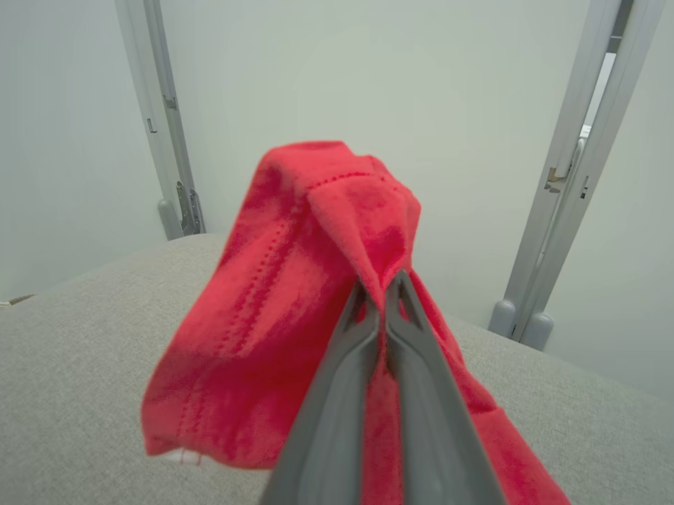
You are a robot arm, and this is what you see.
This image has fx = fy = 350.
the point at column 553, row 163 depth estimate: 50.8 cm
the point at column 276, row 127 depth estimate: 82.8 cm
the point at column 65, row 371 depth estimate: 34.4 cm
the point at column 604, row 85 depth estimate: 43.4 cm
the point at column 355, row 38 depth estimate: 62.6 cm
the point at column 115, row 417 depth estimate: 29.8 cm
